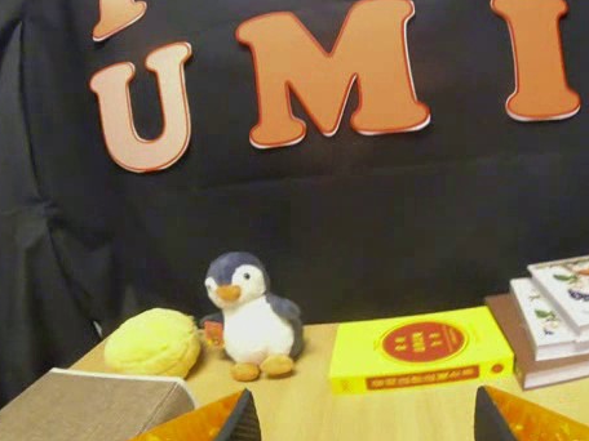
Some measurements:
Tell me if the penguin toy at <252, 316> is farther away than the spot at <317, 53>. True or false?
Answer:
False.
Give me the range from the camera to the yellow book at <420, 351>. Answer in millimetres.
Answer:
536 mm.
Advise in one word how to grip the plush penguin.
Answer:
gently
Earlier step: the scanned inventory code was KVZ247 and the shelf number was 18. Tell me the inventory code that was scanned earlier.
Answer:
KVZ247
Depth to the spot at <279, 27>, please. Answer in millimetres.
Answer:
774 mm.
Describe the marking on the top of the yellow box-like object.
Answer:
red oval with writing
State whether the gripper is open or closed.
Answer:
open
